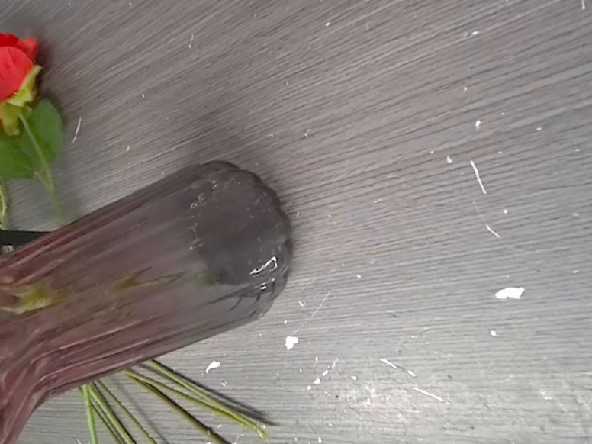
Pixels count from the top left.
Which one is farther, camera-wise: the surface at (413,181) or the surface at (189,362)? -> Probably the surface at (189,362).
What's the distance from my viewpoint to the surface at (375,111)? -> Close to 292 mm.
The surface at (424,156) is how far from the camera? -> Estimated at 284 mm.
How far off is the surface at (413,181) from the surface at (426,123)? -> Around 30 mm, point to point.
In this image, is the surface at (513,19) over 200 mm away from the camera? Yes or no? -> Yes.
